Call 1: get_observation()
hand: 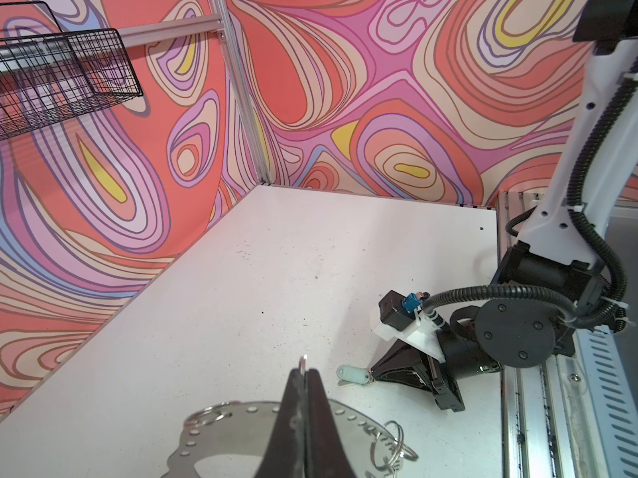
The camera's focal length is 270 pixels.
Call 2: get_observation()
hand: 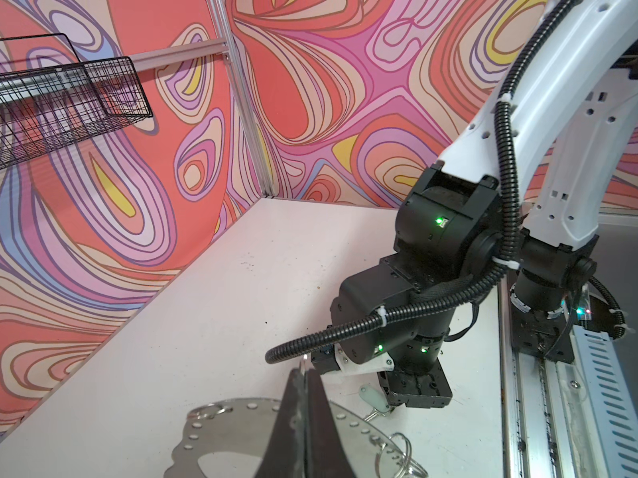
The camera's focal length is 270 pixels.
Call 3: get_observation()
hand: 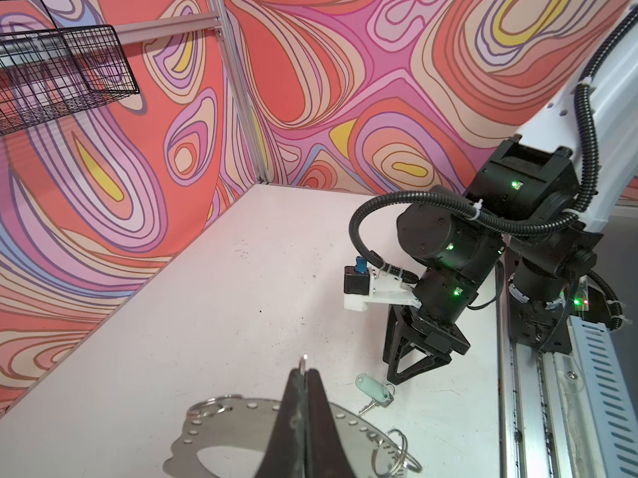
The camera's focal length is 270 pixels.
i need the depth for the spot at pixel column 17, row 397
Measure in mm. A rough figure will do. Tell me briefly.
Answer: Approximately 469mm.
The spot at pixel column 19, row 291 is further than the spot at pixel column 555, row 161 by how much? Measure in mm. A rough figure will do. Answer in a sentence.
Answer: The spot at pixel column 19, row 291 sits 192mm further back.
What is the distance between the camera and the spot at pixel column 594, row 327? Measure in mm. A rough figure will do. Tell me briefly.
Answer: Roughly 421mm.
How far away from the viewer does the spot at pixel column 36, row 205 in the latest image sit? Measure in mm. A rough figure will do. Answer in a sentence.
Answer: The camera is 461mm from the spot at pixel column 36, row 205 in the latest image.
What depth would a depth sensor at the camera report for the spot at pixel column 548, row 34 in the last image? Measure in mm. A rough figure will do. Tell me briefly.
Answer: 506mm.
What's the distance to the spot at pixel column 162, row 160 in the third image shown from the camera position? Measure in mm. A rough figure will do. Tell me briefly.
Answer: Roughly 657mm.
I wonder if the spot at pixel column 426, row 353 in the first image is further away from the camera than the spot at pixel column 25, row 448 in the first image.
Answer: no
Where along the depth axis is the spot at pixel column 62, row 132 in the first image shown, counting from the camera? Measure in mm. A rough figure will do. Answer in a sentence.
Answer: The camera is 478mm from the spot at pixel column 62, row 132 in the first image shown.
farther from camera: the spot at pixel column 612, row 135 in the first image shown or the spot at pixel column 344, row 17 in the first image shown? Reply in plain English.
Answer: The spot at pixel column 344, row 17 in the first image shown.
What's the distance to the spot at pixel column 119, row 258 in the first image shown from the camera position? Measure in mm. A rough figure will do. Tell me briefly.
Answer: 595mm from the camera.
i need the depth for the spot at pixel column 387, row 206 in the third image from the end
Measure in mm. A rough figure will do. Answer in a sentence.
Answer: It's 730mm away.
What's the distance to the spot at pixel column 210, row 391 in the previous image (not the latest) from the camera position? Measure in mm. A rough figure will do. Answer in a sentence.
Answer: It's about 444mm away.
